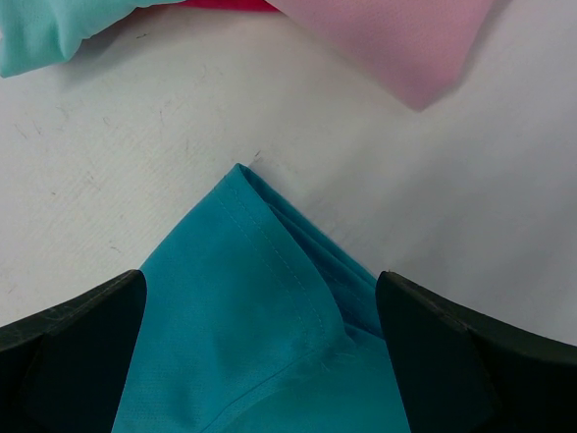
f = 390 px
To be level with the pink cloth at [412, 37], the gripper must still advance 7.7 centimeters.
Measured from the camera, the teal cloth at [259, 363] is 19.5 centimeters away.
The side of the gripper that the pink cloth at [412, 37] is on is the right.
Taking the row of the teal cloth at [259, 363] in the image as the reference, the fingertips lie above it.
